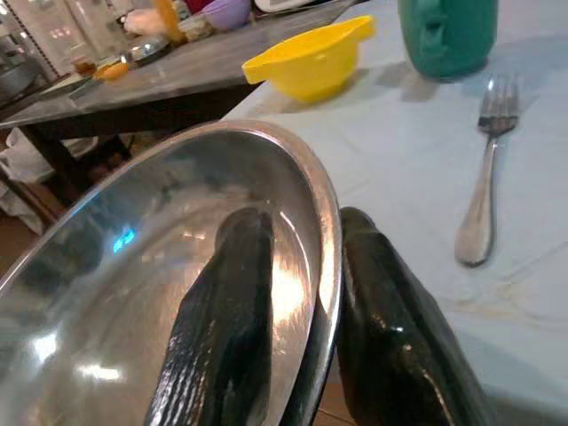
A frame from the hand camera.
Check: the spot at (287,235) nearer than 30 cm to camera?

Yes.

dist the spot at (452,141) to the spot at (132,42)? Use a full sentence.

The real-world distance between the spot at (452,141) and the spot at (132,42) is approximately 116 cm.

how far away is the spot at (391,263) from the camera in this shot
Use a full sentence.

The distance from the camera to the spot at (391,263) is 7 cm.

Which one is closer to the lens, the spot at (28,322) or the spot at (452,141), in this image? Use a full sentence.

Comparing how far the spot at (28,322) and the spot at (452,141) are from the camera, the nearer is the spot at (28,322).

